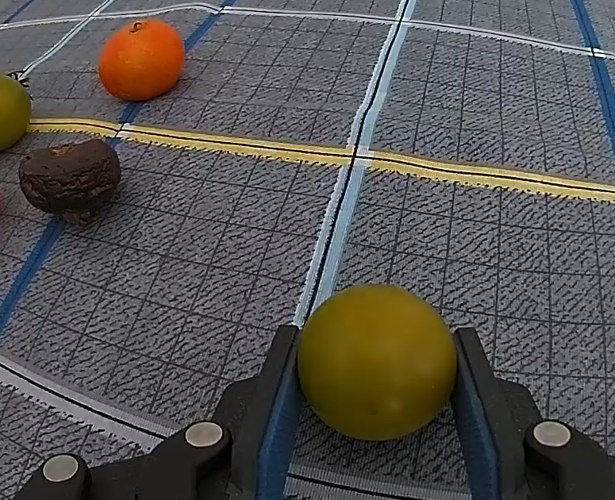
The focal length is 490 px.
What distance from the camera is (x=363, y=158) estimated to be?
17.2 centimetres

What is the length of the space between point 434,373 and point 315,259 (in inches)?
2.41

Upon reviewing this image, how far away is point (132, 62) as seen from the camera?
7.43 inches

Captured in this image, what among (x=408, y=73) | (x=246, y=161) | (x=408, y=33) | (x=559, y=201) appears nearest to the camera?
(x=559, y=201)

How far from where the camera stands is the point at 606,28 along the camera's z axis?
0.221 meters

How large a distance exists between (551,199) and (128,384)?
0.148m

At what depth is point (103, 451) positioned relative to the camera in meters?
0.119

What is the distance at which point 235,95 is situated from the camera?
0.201m

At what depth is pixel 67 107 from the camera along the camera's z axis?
212 mm

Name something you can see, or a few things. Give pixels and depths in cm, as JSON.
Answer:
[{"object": "yellow-green fruit", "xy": [377, 371], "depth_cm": 9.6}, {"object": "plaid cloth", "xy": [538, 124], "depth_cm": 17.5}]

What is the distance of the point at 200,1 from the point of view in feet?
0.869

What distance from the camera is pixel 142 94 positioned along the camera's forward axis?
0.199 m

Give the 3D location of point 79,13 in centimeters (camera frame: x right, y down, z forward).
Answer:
(-16.4, -15.8, 28.5)

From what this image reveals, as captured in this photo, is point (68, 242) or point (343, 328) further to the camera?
point (68, 242)

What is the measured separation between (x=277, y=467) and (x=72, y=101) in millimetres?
205

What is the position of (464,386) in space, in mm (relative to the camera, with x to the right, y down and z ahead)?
(31, 28, 94)

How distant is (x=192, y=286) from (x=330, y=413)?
6.5cm

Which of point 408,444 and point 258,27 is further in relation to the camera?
point 258,27
